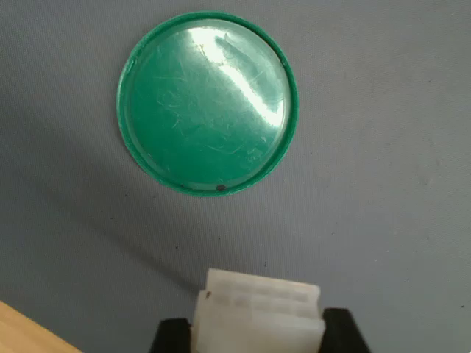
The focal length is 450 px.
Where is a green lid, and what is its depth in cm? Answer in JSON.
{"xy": [207, 99], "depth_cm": 21.8}
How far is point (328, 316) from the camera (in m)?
0.10
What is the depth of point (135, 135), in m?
0.22
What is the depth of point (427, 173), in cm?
23.3
